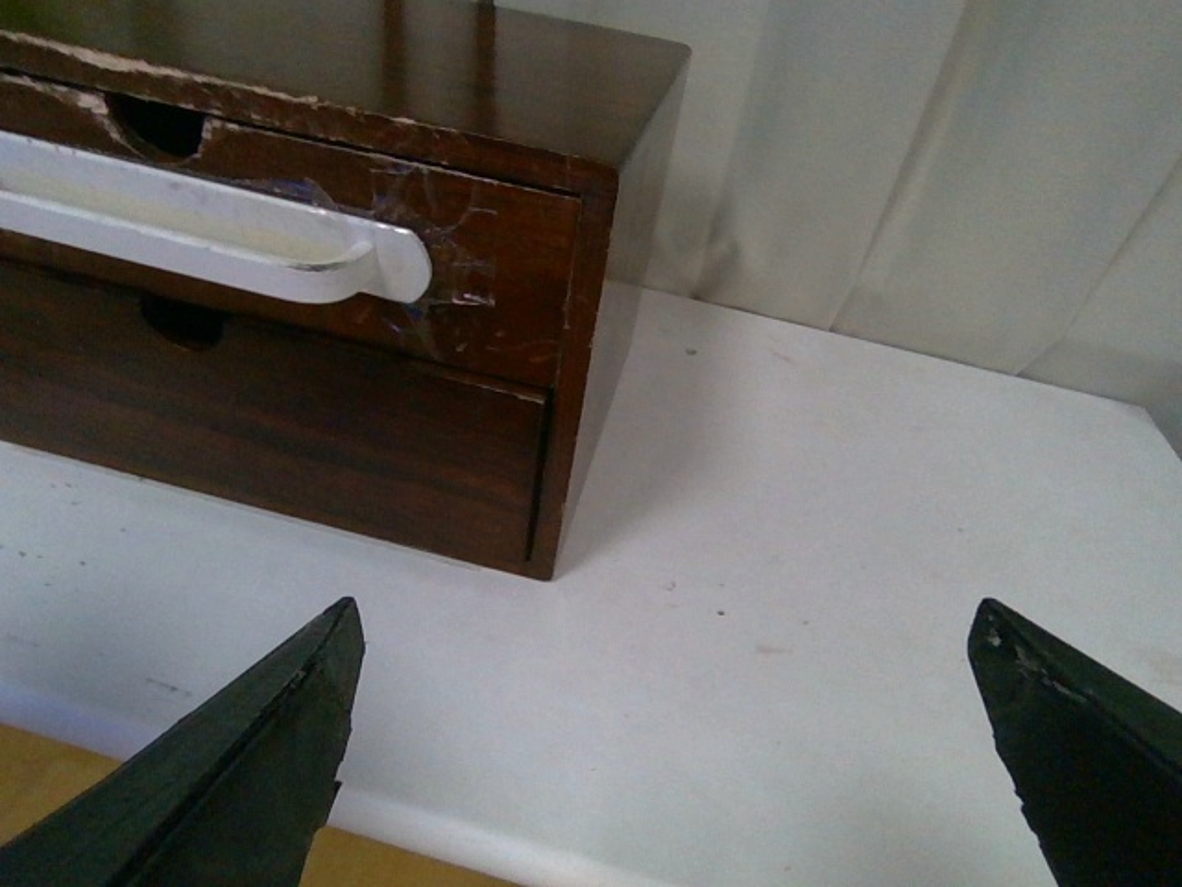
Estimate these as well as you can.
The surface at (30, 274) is 12.0 centimetres above the work surface.
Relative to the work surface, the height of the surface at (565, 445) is 9.7 centimetres.
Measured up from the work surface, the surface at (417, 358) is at 12.3 centimetres.
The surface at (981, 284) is 8.3 centimetres above the work surface.
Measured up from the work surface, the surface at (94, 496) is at 0.0 centimetres.
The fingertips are 22.0 centimetres off the work surface.
